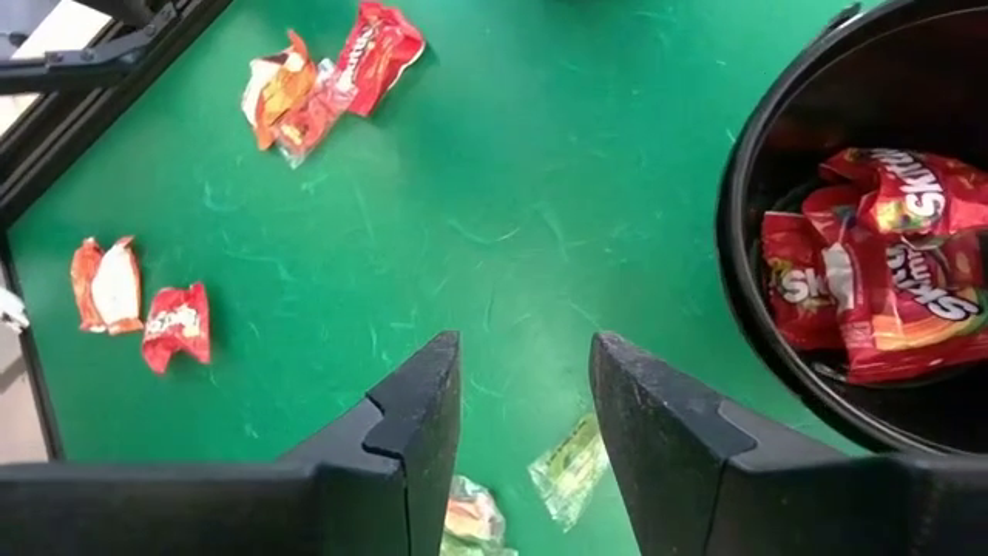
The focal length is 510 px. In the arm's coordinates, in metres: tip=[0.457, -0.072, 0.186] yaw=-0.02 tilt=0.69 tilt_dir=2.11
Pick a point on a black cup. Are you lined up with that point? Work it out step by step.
Black cup: pixel (784, 152)
Where the gripper would land, going straight down: (644, 375)
Offset right in the image ≈ 0.070 m
Offset up in the image ≈ 0.091 m
Image right, in the arm's axes = (cos(yaw), sin(yaw)) = (cos(-0.02), sin(-0.02)) = (1.000, -0.020)
Image up, in the arm's axes = (-sin(yaw), cos(yaw)) = (0.020, 1.000)
Move = offset right × image right + offset up × image up = 0.070 × (1.000, -0.020) + 0.091 × (0.020, 1.000) = (0.072, 0.090) m
Goal = tip + move = (0.457, -0.072) + (0.072, 0.090) = (0.529, 0.018) m
Length of the move = √(0.072² + 0.090²) = 0.115 m
Lined up (within 0.02 m)? 0.115 ≥ 0.02, so no
